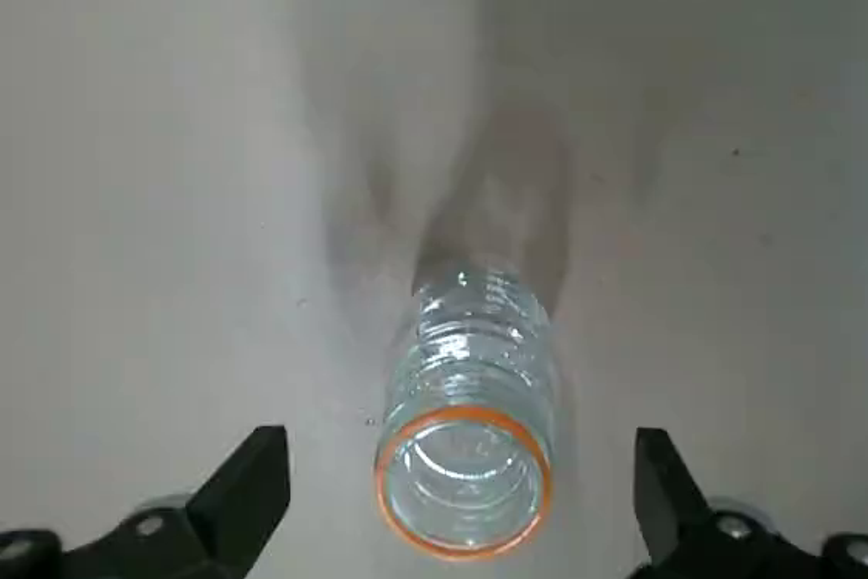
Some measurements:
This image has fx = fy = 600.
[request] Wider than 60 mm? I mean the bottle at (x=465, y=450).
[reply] nope
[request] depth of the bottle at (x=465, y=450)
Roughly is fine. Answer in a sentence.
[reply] From where the picture was taken, the bottle at (x=465, y=450) is about 6 in away.
